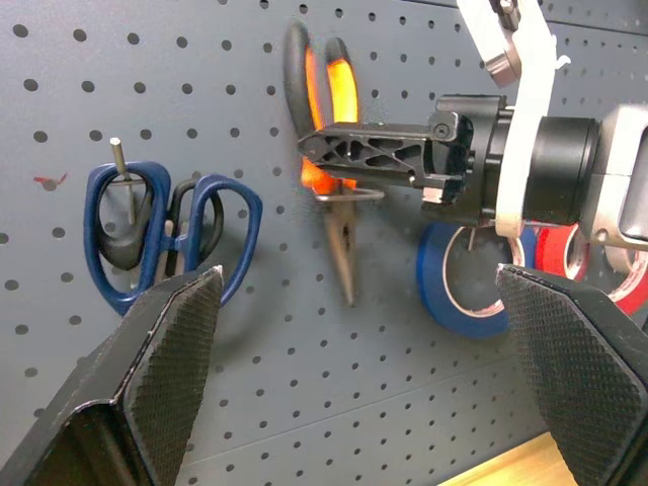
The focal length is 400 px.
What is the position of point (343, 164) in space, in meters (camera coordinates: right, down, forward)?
(0.010, -0.041, 0.205)

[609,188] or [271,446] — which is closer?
[609,188]

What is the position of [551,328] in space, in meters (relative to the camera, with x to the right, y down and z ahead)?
(0.048, 0.018, 0.082)

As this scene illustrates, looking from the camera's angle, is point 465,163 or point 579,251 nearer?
point 465,163

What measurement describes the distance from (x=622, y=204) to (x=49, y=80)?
0.277 m

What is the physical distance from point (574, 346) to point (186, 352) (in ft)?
0.246

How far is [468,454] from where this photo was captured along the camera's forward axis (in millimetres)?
402

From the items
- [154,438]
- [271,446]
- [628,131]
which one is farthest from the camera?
[271,446]

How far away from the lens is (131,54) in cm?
22.2

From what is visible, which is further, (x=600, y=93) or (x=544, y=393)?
(x=600, y=93)

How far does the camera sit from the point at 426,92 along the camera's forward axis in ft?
1.003

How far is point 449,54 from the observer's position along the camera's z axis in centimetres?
30.9

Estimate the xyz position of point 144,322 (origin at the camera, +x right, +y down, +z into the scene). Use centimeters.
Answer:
(-3.3, 1.4, 7.2)

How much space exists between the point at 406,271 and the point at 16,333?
262 mm

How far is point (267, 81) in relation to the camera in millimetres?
254

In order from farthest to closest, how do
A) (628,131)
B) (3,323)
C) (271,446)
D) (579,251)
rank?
(579,251), (271,446), (3,323), (628,131)

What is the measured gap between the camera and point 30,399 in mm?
230

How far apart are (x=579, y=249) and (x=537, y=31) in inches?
11.50

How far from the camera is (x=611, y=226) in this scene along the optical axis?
6.10 inches

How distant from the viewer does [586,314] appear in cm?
7.3

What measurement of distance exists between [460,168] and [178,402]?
0.501ft

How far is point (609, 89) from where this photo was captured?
0.402 metres

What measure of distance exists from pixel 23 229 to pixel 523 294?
243mm
